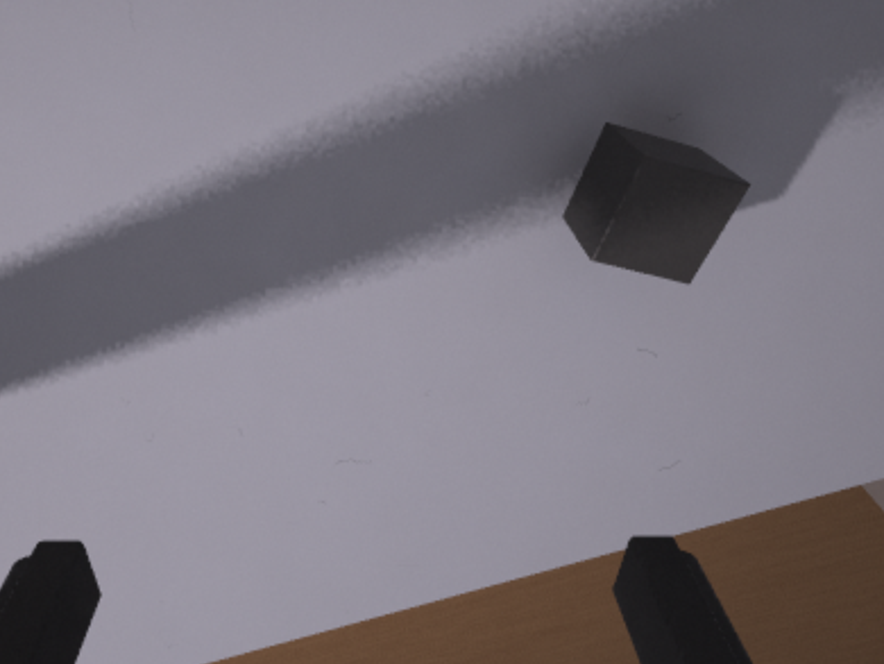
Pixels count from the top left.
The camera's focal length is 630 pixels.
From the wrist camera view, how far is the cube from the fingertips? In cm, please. 14.1 centimetres.
